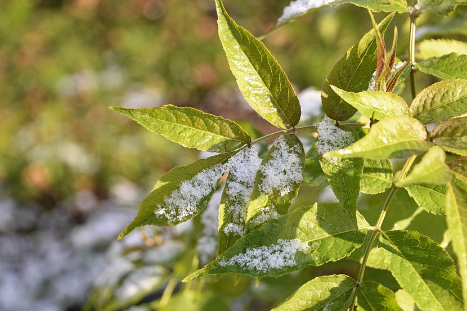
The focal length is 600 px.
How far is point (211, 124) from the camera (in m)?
0.270
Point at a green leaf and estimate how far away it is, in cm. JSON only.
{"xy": [291, 243], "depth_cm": 25.2}
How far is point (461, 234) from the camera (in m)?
0.207
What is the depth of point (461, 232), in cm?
20.7
